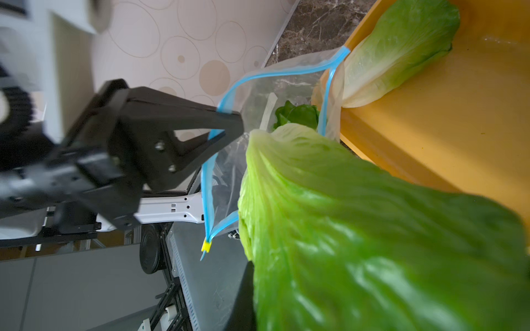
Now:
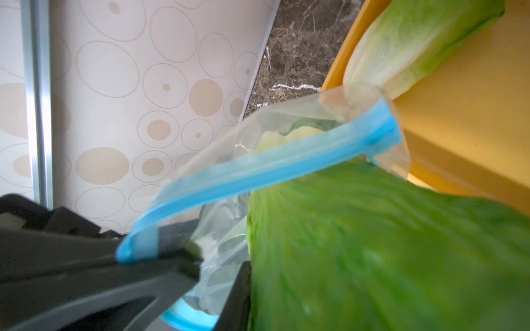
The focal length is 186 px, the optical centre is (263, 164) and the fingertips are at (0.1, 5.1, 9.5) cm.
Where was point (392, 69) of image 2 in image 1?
[368, 77]
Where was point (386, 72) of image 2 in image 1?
[362, 79]
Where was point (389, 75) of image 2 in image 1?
[365, 81]
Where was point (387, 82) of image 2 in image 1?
[364, 87]
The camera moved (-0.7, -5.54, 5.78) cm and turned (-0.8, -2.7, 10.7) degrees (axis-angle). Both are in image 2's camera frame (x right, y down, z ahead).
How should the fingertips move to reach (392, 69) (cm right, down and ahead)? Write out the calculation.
Match in image 1: (368, 77)
Lens distortion: small
Without the rotation = (368, 77) rotated by (0.8, 2.7, -10.7) degrees = (362, 52)
Parallax in x = 362 - 392 = -30 px
Pixels from centre = 362 - 263 = 99 px
Depth = (focal length * move right - pixels from centre * move ahead) / parallax = (186 * (-0.7) - 99 * 5.78) / (-30) = (-130.2 - 572.22) / (-30) = -702.42 / (-30) = 23.4 cm
Right of the camera: about 16.3 cm
Down from the camera: about -11.2 cm
Offset = (right, down, depth) - fingertips = (16.3, -11.2, 23.4) - (0.1, 5.1, 9.5) = (16.2, -16.3, 13.9) cm
Between the fingers? no
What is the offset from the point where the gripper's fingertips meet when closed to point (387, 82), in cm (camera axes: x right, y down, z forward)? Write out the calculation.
Match in image 1: (364, 87)
Lens distortion: small
Without the rotation = (364, 87) rotated by (0.8, 2.7, -10.7) degrees = (359, 63)
Parallax in x = 359 - 387 = -28 px
Pixels from centre = 359 - 263 = 96 px
Depth = (focal length * move right - pixels from centre * move ahead) / parallax = (186 * (-0.7) - 96 * 5.78) / (-28) = (-130.2 - 554.88) / (-28) = -685.08 / (-28) = 24.5 cm
Right of the camera: about 16.4 cm
Down from the camera: about -10.1 cm
Offset = (right, down, depth) - fingertips = (16.4, -10.1, 24.5) - (0.1, 5.1, 9.5) = (16.3, -15.2, 15.0) cm
Between the fingers? no
